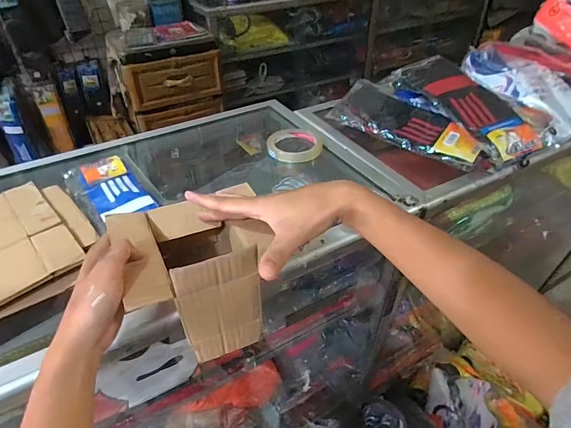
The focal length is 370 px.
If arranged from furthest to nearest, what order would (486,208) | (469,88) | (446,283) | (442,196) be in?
(486,208)
(469,88)
(442,196)
(446,283)

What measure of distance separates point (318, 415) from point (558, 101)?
934mm

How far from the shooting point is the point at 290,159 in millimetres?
644

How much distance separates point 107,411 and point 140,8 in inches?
68.90

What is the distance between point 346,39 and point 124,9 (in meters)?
1.184

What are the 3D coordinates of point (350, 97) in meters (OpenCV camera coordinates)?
(0.128, -0.233, 0.744)

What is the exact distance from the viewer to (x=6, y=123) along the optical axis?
4.991 feet

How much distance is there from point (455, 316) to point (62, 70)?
190.9 cm

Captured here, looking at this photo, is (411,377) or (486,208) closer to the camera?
(486,208)

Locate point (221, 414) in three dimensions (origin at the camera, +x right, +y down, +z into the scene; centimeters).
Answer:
(-11.8, 36.6, 66.4)

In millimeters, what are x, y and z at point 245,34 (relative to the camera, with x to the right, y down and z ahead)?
(-206, -903, 1842)

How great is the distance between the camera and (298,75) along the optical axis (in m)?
2.078

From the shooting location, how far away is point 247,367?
57.3 centimetres

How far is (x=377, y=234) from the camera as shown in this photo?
32.3cm

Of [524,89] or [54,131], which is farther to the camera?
[54,131]

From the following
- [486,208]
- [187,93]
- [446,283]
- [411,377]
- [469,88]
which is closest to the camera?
[446,283]

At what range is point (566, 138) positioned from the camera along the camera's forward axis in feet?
2.215

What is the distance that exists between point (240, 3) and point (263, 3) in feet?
0.454

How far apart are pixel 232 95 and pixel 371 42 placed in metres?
0.894

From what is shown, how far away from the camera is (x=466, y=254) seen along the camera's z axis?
0.310m

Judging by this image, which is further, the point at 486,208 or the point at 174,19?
the point at 174,19

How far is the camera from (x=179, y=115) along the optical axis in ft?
5.467

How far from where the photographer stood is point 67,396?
27.3 centimetres
